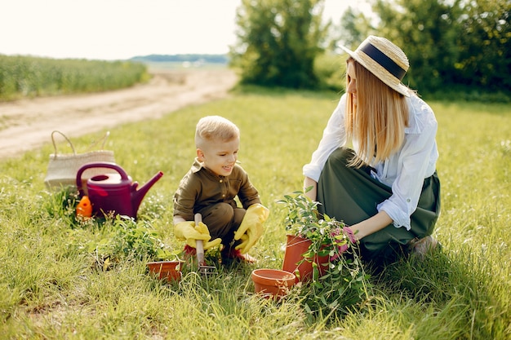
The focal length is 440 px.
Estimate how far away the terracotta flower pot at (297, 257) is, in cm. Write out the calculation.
Edge pixels: (298, 236), (298, 281)
Real span ≈ 26.4 cm
Apparent span = 281 - 236 = 45 px
Distance = focal length · real span / apparent span = 440 · 26.4 / 45 = 258.1 cm
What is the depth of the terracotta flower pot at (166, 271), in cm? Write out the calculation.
Edge pixels: (146, 265), (181, 265)
Real span ≈ 21.3 cm
Apparent span = 181 - 146 = 35 px
Distance = focal length · real span / apparent span = 440 · 21.3 / 35 = 267.8 cm
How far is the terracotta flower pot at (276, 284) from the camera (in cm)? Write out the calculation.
Edge pixels: (251, 277), (295, 283)
Real span ≈ 24.7 cm
Apparent span = √((295 - 251)² + (283 - 277)²) = 44 px
Distance = focal length · real span / apparent span = 440 · 24.7 / 44 = 247.0 cm
